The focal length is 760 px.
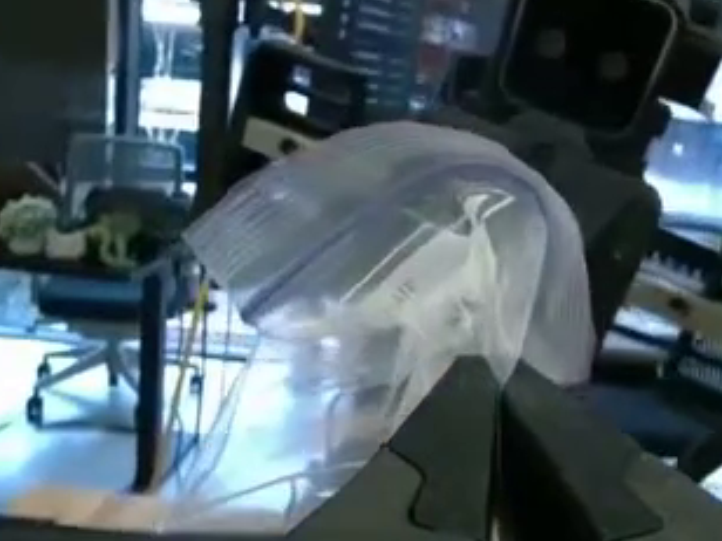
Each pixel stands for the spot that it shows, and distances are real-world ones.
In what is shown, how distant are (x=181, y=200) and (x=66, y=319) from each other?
101.2cm

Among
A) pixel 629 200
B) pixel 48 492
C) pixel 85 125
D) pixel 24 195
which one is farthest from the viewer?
pixel 85 125

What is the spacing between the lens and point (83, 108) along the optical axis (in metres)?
3.016

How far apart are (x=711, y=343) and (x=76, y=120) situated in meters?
3.121

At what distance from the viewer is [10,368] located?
129.61 inches

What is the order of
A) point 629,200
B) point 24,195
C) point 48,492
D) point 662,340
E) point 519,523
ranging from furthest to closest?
point 24,195 > point 48,492 > point 662,340 > point 629,200 > point 519,523

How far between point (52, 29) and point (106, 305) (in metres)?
1.091

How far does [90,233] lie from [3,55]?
4.717 ft

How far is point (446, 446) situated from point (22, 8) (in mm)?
3314

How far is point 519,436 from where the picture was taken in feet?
0.273

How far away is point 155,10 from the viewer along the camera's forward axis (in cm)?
315.2

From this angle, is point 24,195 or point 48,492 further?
point 24,195

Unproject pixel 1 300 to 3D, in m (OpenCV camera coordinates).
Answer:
(-1.636, 0.139, 3.606)

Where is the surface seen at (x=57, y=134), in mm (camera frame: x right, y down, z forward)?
(-1168, -528, 3033)

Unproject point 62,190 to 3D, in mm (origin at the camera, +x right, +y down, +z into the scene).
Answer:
(-803, -216, 2121)

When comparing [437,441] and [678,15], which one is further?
[678,15]

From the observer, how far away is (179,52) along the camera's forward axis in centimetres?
317.8

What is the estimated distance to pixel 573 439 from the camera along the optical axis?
0.075m

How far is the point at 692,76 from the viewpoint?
0.655 ft

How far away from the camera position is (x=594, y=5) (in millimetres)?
196

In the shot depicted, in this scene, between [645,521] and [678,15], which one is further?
[678,15]

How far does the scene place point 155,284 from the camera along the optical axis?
225.4cm

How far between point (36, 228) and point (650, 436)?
1.960 meters
